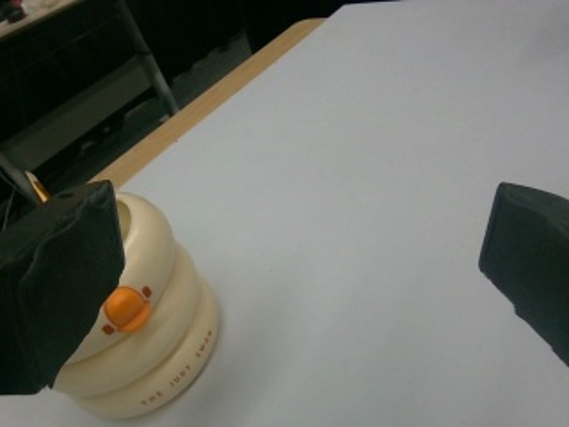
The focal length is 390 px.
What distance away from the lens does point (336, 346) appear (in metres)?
0.22

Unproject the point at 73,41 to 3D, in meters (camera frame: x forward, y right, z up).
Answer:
(1.578, -0.881, 0.717)

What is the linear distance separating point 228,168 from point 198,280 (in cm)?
17.3

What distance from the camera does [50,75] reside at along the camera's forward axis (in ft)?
5.12

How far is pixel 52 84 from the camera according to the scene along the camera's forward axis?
1.58 meters

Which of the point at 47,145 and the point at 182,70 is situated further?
the point at 182,70

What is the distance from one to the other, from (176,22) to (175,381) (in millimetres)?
2517

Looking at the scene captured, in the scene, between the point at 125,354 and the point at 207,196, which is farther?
the point at 207,196

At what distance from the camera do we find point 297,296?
0.832ft

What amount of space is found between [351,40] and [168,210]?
0.36m

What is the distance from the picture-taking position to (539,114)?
323mm

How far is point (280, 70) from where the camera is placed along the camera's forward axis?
532mm

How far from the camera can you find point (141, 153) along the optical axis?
501 mm

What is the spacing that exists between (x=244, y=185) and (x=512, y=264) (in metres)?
0.29

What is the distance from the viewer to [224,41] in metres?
2.63

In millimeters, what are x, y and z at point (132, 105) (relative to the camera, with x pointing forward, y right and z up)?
(2283, -913, 644)

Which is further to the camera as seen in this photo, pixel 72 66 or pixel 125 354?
pixel 72 66

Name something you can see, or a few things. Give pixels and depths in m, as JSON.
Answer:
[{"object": "holder", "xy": [155, 347], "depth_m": 0.193}]
